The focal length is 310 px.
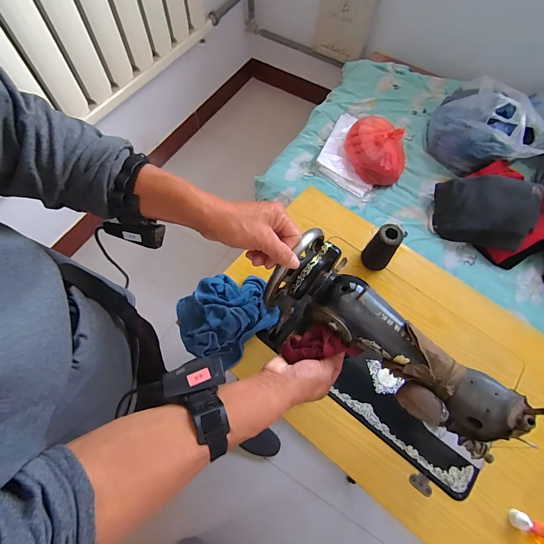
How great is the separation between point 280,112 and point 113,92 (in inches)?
44.96

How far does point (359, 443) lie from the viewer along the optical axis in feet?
1.669

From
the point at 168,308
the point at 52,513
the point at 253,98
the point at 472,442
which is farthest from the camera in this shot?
the point at 253,98

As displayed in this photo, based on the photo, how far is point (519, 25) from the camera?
1277 millimetres

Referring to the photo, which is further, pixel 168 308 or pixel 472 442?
pixel 168 308

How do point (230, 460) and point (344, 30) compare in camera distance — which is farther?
point (344, 30)

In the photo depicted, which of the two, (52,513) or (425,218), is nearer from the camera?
(52,513)

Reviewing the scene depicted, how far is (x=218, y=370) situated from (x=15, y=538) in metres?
0.197

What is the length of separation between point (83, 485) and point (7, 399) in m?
0.095

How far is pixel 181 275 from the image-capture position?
145.0 cm

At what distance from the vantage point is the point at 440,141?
3.591ft

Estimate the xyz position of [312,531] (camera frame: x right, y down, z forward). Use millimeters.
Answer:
(134, 866, 1040)

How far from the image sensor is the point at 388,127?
1.031 metres

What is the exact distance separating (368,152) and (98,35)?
0.965 meters

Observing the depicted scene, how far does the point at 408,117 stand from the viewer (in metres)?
1.211

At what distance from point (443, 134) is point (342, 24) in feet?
2.647

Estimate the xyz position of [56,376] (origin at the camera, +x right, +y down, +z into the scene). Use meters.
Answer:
(-0.208, 0.101, 0.300)

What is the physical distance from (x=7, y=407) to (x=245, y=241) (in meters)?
0.261

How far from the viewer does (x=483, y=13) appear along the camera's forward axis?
130.8cm

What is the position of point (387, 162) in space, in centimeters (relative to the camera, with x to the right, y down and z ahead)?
(38.7, -36.7, 104.3)

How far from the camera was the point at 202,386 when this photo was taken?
1.150 feet

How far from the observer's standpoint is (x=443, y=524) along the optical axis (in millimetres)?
463

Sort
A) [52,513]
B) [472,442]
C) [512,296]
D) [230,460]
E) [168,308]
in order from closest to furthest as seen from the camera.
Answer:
[52,513] < [472,442] < [512,296] < [230,460] < [168,308]
